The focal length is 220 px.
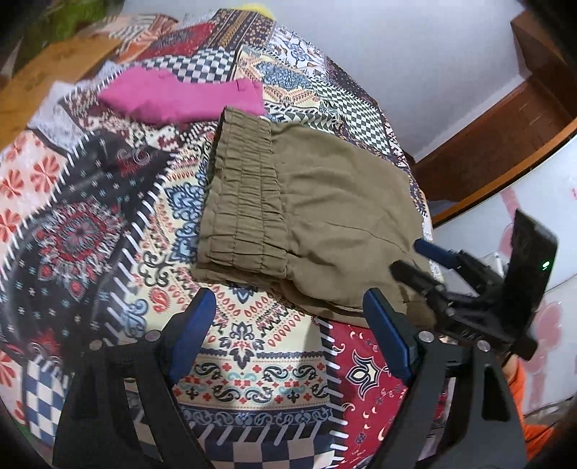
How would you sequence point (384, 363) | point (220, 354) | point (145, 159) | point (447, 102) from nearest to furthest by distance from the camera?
point (220, 354)
point (384, 363)
point (145, 159)
point (447, 102)

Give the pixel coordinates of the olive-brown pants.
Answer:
(317, 217)

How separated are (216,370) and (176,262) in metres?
0.075

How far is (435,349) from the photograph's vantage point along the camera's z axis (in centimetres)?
6.0

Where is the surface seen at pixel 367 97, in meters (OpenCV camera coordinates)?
(0.244, -0.422, 0.570)

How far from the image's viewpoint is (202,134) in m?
0.216

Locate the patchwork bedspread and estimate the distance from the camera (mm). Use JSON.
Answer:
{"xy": [108, 224], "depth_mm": 143}

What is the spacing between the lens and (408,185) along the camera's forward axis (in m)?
0.406

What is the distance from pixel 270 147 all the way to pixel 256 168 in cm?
4.0

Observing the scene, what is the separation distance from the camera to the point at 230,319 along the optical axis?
12.7 centimetres

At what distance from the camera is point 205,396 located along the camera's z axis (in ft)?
0.300

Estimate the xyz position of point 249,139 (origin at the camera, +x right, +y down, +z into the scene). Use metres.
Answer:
(-0.036, -0.083, 0.183)

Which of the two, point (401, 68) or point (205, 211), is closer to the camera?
point (205, 211)

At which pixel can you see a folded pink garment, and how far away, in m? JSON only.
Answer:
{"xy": [180, 97], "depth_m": 0.245}

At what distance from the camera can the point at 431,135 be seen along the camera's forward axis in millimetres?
1837

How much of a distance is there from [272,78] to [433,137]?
2.315 metres

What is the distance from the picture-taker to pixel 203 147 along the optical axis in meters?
0.192

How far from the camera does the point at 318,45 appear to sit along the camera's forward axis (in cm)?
107.1

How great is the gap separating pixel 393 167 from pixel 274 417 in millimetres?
440

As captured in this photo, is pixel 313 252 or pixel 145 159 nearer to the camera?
pixel 313 252
